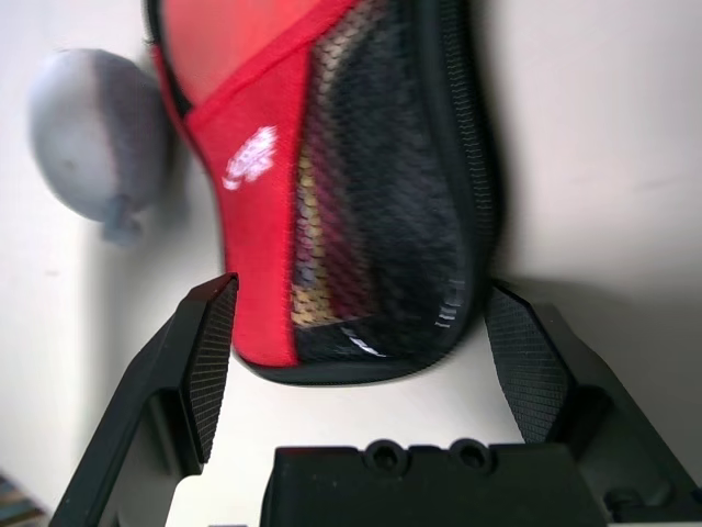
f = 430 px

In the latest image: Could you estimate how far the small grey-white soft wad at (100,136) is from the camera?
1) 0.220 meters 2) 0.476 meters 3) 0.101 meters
1
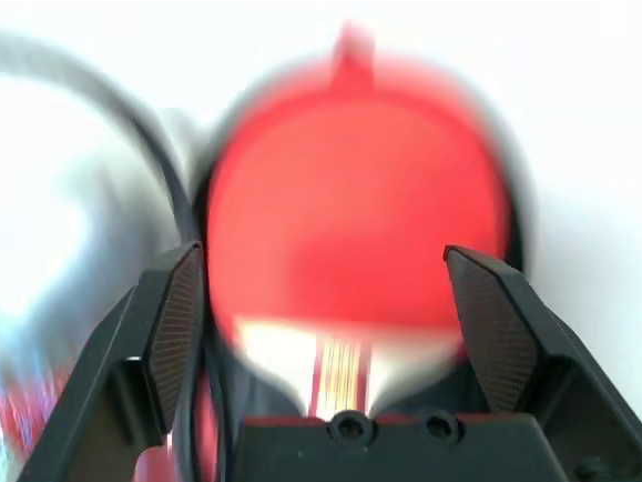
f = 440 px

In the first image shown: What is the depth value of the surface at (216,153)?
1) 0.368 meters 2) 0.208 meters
2
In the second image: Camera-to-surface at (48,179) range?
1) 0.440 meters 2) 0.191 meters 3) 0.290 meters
3
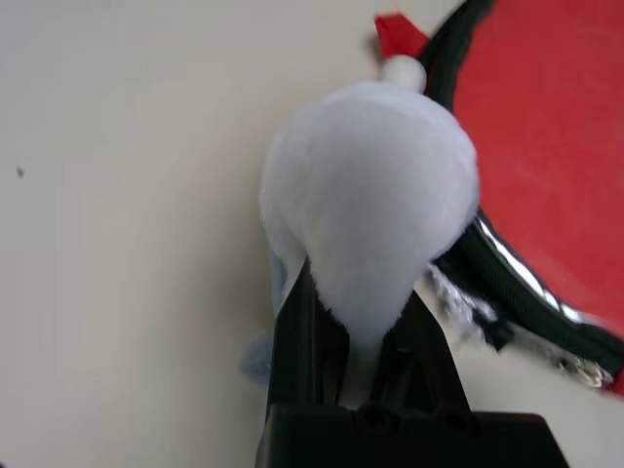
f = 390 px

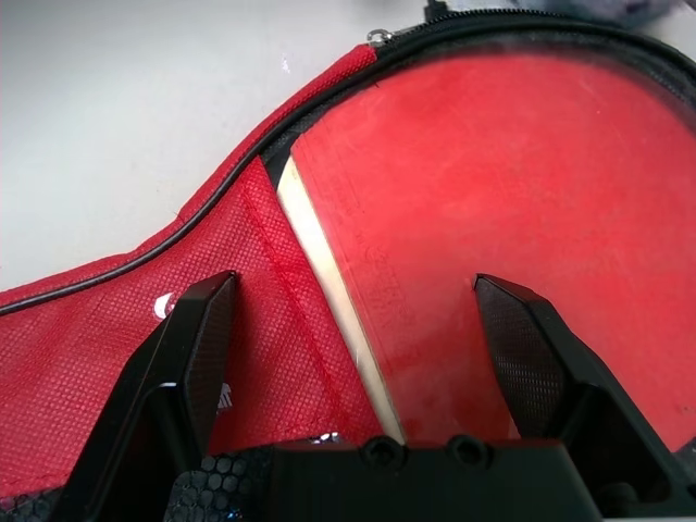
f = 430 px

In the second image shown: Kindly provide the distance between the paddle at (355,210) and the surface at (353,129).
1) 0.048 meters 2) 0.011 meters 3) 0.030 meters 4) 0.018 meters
1
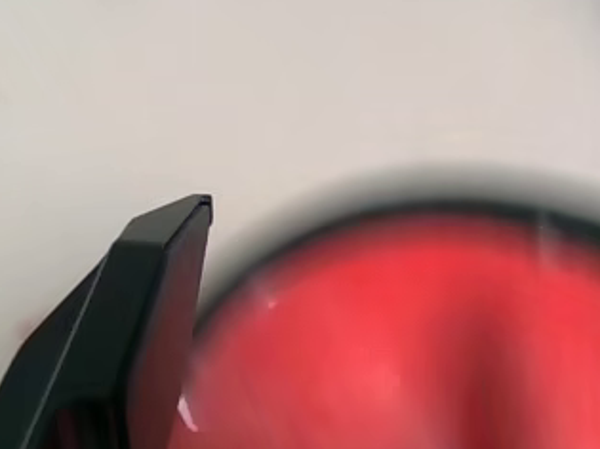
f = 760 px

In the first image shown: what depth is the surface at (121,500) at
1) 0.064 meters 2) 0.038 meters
1
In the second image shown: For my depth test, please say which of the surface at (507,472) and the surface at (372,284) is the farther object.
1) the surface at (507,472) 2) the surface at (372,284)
2
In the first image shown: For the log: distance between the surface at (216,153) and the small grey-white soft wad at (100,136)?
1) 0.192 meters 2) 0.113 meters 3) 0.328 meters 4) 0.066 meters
4
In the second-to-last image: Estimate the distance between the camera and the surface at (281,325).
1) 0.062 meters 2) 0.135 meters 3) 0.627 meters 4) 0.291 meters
2
